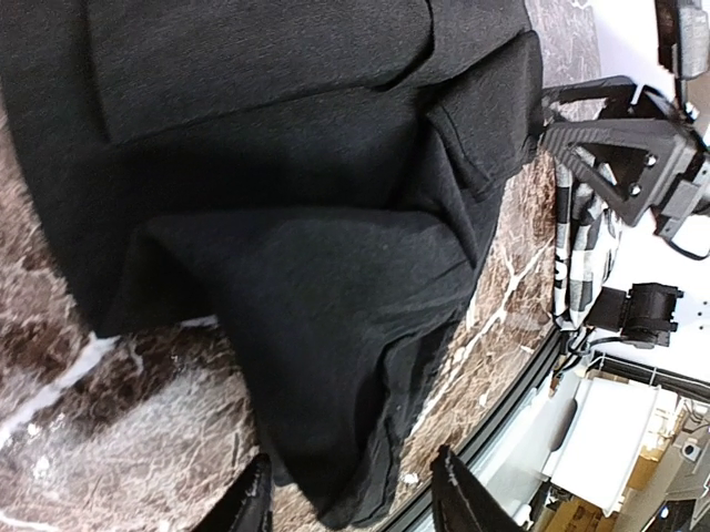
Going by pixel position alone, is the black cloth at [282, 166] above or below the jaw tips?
above
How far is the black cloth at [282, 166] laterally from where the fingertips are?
2.4cm to the left
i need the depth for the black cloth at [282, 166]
12.1cm
